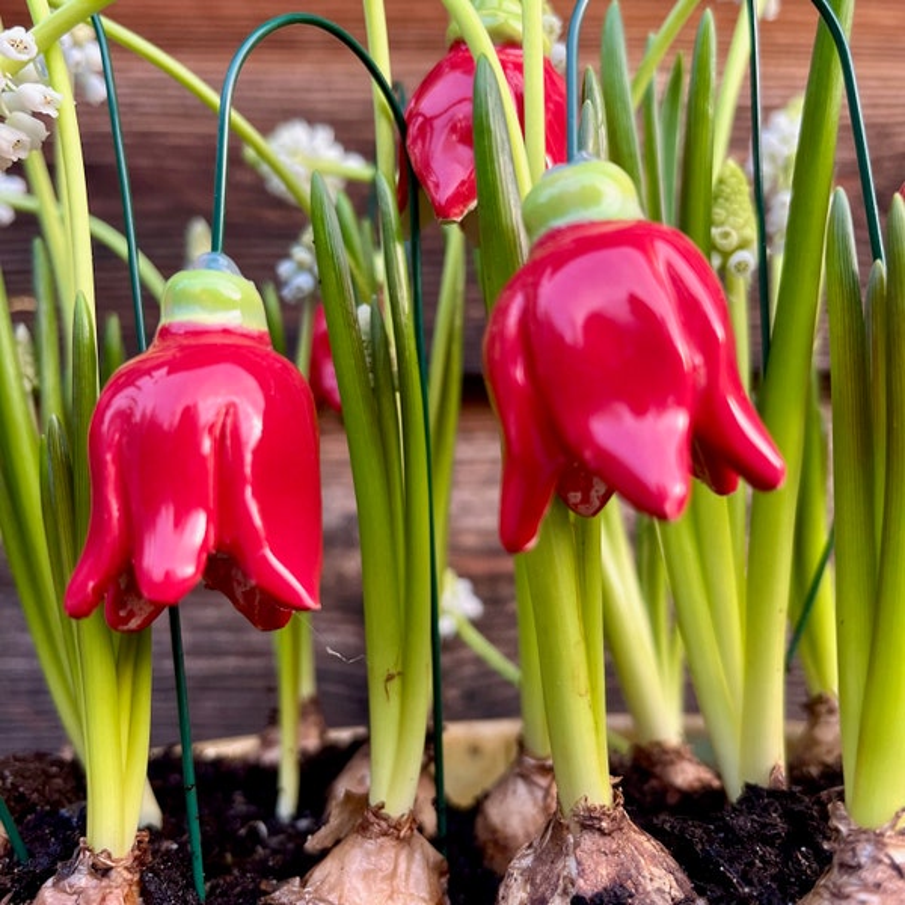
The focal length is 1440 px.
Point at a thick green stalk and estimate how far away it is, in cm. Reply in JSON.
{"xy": [414, 512], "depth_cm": 25.0}
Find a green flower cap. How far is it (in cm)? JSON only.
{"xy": [579, 196], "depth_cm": 18.7}
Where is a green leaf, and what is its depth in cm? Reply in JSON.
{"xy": [495, 187], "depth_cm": 20.8}
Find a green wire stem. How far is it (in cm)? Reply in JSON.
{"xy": [139, 334], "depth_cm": 24.3}
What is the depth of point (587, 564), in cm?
22.9
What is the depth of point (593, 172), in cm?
18.8
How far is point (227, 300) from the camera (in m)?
0.21
